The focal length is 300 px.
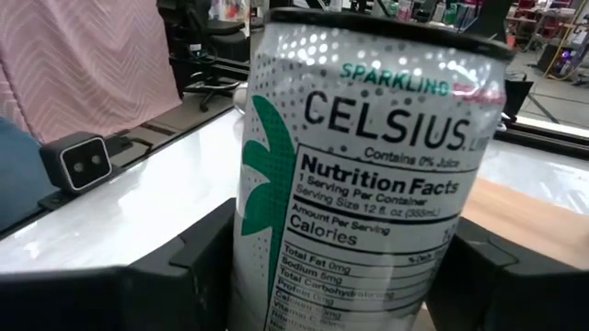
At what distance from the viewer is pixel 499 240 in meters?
0.070

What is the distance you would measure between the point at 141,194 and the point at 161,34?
228.3cm

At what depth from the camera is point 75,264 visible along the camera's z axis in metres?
0.232

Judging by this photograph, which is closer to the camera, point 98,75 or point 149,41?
point 98,75

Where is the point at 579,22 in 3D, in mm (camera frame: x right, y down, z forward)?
(3585, -1779, 3698)

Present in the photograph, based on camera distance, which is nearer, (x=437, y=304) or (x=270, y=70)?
(x=270, y=70)

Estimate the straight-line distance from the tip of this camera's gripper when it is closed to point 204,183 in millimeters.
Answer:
254

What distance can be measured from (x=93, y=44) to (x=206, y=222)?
7.455 ft

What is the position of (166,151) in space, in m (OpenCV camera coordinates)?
(-0.164, -0.018, 0.386)

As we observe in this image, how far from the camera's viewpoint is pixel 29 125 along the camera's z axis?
5.439 feet

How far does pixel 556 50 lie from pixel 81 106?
17.603 feet

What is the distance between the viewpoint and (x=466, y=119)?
0.052 meters

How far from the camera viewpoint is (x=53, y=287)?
0.035 metres

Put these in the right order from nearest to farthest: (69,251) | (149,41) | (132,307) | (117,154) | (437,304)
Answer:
1. (132,307)
2. (437,304)
3. (69,251)
4. (117,154)
5. (149,41)

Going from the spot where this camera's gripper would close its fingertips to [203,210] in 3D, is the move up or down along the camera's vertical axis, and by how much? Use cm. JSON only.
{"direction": "down", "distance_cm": 2.7}

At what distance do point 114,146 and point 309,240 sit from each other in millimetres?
328

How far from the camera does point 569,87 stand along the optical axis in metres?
3.832

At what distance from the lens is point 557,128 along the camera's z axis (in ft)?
1.792

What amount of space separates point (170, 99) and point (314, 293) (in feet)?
8.483

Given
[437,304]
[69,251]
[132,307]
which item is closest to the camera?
[132,307]

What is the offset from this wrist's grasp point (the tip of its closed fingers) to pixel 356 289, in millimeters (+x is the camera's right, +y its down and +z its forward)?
(3, 8, -46)

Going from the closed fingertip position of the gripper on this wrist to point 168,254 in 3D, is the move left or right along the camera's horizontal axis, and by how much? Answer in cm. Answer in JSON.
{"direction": "left", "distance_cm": 3.8}

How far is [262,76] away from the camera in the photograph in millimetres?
61

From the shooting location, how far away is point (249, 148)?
0.222ft

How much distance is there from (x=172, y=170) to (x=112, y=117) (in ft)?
6.664

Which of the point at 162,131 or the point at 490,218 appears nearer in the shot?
the point at 490,218

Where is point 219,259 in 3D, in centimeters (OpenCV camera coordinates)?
(-1.9, 2.4, 7.6)
